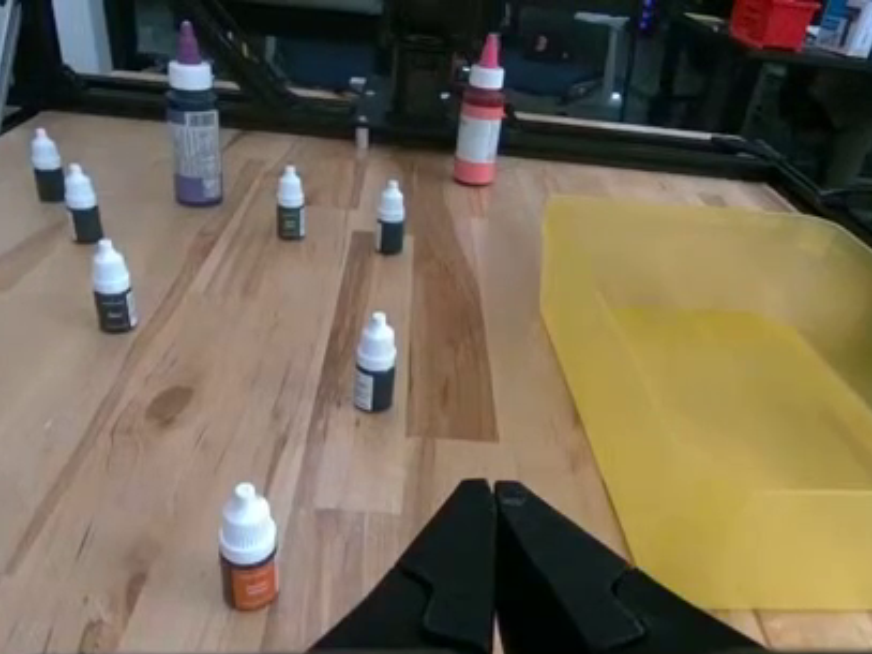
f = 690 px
In a depth map from this camera where larger values mean farther, would the white cap at (245,526) have a smaller value than the red bottle at (485,99)?
=> yes
If the wrist rolled 180 degrees so the camera is upside down, would the purple bottle at (193,119) show up to the left or right of the red bottle at (485,99)?
=> right
Which way should the wrist shift in the image, left or right, to go from hovering above the red bottle at (485,99) to hovering above the white cap at (245,526)?
=> left
Sweeping your eyes across from the left edge, would the purple bottle at (193,119) be seen after or before the midpoint?
=> before
